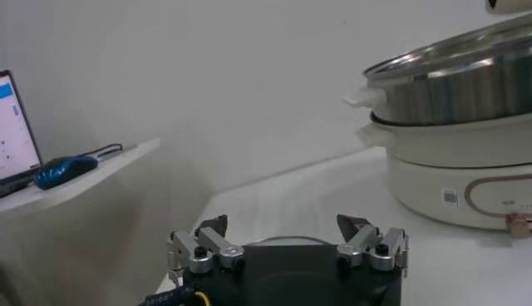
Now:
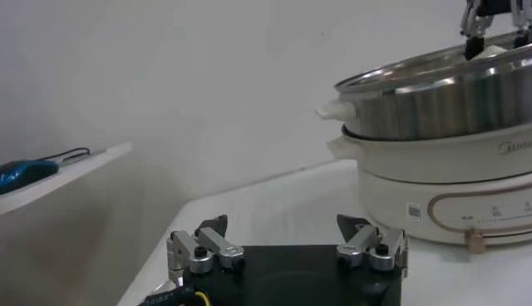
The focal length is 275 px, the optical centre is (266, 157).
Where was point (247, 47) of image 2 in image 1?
[269, 39]
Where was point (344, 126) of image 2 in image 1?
[372, 113]
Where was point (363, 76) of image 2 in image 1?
[392, 61]
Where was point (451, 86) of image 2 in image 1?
[490, 67]
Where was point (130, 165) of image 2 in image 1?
[158, 160]
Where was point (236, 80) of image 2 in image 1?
[259, 73]
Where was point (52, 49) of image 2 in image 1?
[84, 51]
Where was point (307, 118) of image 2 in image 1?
[331, 108]
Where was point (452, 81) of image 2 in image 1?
[491, 61]
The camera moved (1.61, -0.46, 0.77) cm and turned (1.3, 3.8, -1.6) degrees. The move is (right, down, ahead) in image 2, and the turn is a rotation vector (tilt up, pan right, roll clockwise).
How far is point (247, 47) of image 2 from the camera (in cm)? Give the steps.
Same point in image 1: (269, 39)
Lens distortion: small
Corrected for the turn = (269, 39) rotated by (-1.3, -3.8, 1.6) degrees = (254, 46)
Disparity in x = 254 - 247 = 7 px, too small to triangulate
Estimated depth ~ 67.3 cm
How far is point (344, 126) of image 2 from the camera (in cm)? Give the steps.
Same point in image 1: (372, 113)
Lens distortion: small
Corrected for the turn = (372, 113) rotated by (-1.3, -3.8, 1.6) degrees = (352, 123)
Disparity in x = 352 - 344 = 8 px, too small to triangulate
Estimated depth ~ 44.3 cm
